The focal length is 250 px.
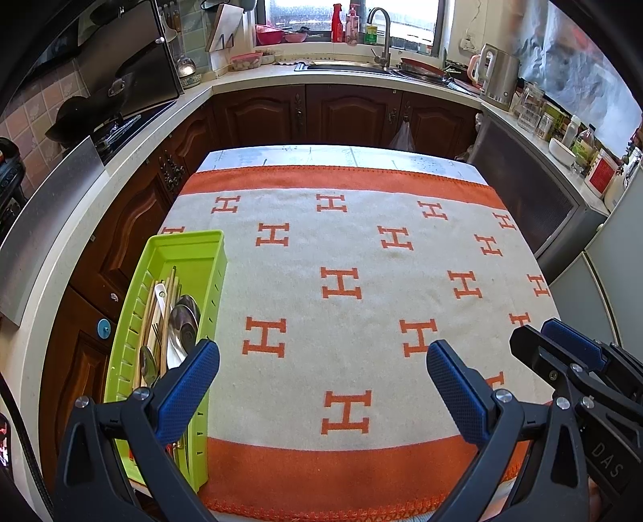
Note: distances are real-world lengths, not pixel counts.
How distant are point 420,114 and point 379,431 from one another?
3.391ft

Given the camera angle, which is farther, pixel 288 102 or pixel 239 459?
pixel 288 102

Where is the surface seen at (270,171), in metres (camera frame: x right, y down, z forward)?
(-0.094, -0.193, 0.435)

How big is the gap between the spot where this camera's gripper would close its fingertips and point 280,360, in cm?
13.3

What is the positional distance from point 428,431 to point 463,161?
44.65 inches

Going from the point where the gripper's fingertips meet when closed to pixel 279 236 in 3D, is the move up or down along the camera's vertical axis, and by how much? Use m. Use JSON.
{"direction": "up", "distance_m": 0.085}

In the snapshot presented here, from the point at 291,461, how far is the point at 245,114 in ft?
3.336

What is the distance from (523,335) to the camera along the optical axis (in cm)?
9.8

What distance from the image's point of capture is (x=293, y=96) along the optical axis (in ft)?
2.393

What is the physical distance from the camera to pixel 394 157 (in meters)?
0.491

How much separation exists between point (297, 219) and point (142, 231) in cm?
37.8

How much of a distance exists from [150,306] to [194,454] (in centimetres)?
19.3

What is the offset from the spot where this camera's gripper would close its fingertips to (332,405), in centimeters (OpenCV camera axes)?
(1.3, 9.6, 8.7)

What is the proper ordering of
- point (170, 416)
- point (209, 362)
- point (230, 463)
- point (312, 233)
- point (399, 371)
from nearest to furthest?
point (170, 416), point (209, 362), point (230, 463), point (399, 371), point (312, 233)

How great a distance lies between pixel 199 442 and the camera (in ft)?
0.554

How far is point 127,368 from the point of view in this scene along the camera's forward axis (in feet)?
0.672

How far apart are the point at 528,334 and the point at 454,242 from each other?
27.6 cm

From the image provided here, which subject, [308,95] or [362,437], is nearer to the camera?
[362,437]

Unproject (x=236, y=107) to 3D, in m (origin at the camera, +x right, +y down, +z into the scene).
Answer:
(-0.314, -0.627, 0.743)

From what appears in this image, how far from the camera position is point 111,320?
33.7 cm

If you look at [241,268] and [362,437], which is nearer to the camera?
[362,437]

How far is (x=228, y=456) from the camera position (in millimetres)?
181

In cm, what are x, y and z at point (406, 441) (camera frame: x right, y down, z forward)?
(8.6, 16.8, 19.3)

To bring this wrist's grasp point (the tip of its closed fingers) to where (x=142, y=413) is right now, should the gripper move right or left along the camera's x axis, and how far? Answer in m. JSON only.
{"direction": "left", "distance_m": 0.055}

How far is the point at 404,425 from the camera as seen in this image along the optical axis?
203 mm

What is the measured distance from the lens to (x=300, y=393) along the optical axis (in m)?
0.225

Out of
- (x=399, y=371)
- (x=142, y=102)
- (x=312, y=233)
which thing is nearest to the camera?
(x=399, y=371)
